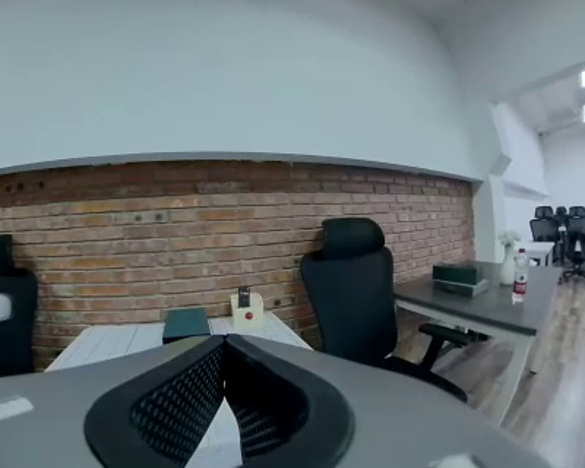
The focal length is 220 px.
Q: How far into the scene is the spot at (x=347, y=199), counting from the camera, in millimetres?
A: The depth is 1184 millimetres.
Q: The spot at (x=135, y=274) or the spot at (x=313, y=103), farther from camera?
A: The more distant is the spot at (x=313, y=103).
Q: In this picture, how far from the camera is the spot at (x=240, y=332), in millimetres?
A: That's 759 millimetres.
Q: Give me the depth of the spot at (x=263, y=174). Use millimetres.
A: Looks like 974 millimetres.
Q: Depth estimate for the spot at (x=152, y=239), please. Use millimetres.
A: The depth is 752 millimetres.
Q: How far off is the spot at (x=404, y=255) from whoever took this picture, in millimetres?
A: The spot at (x=404, y=255) sits about 1389 millimetres away.
